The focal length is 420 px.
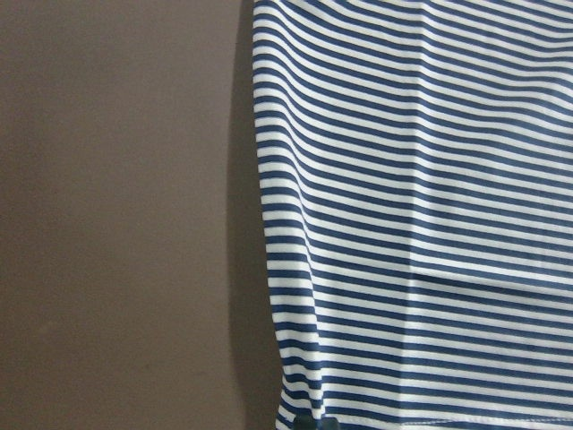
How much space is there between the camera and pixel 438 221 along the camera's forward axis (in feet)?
0.649

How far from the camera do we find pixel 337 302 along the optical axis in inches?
7.38

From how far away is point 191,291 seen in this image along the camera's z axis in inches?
6.97

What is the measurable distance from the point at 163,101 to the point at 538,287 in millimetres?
196

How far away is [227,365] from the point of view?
17.7 centimetres

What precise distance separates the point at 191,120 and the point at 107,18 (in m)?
0.057

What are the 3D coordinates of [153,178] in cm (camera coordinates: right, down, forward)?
(-5.7, -1.7, 17.9)

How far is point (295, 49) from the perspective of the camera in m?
0.194

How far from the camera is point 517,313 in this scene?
0.199 metres

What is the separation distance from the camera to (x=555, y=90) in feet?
0.693

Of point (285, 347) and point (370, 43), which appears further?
point (370, 43)

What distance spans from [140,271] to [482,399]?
164mm

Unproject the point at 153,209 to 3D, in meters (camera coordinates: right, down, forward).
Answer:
(-0.057, -0.004, 0.178)

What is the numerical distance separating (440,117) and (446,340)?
0.106 meters

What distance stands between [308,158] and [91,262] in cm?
10.3

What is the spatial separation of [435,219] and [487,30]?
0.104 metres

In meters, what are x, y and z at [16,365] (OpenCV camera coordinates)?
(-0.107, 0.059, 0.165)

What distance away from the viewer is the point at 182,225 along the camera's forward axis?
179mm

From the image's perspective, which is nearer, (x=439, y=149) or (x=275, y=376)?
(x=275, y=376)

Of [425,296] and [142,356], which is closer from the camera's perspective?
[142,356]

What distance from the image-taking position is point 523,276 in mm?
201
